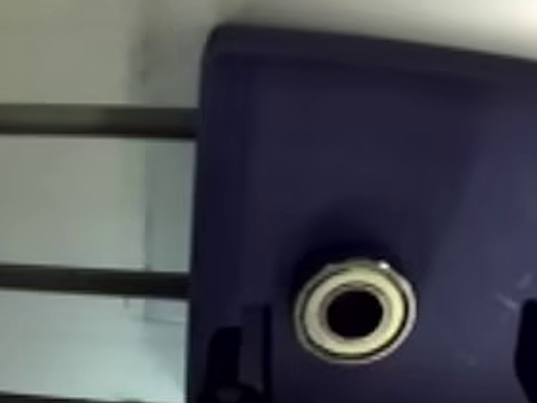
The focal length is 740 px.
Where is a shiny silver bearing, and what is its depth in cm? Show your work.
Position in the image: (354, 306)
Endpoints: (293, 312), (415, 312)
Apparent size = 415 − 293 = 122 px
Actual size ≈ 3.4 cm
Depth = focal length × actual size ÷ apparent size = 740 × 3.4 ÷ 122 = 20.6 cm
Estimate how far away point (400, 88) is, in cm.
18.4
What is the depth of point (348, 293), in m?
0.203
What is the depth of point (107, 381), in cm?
23.2
